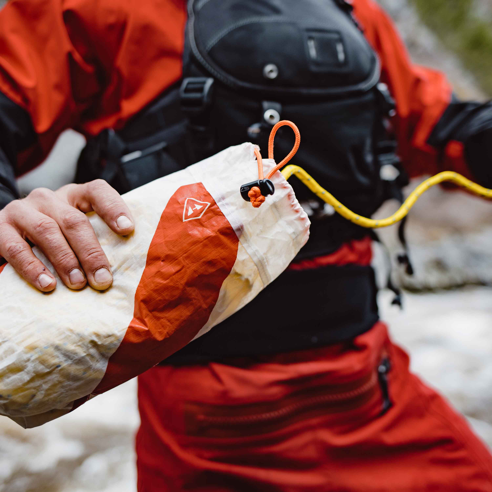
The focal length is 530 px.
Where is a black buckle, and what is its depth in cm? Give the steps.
Pixel: (196, 94)
Edges: (188, 112), (203, 76)
Apparent size = sqrt((203 - 188)^2 + (112 - 76)^2) = 39 px
True size: about 4.5 cm
Depth = focal length * true size / apparent size = 530 * 4.5 / 39 = 61.2 cm
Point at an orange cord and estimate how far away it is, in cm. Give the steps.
Pixel: (255, 189)
Edges: (251, 204), (291, 121)
Apparent size = sqrt((291 - 251)^2 + (204 - 121)^2) = 92 px
True size: about 8.0 cm
Depth = focal length * true size / apparent size = 530 * 8.0 / 92 = 46.1 cm
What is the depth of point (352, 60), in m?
0.671
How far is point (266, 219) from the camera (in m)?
0.479
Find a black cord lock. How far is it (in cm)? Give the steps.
Pixel: (261, 185)
Edges: (240, 191), (273, 185)
Apparent size = sqrt((273 - 240)^2 + (191 - 185)^2) = 34 px
True size: about 2.8 cm
Depth = focal length * true size / apparent size = 530 * 2.8 / 34 = 43.6 cm
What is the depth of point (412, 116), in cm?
88.9
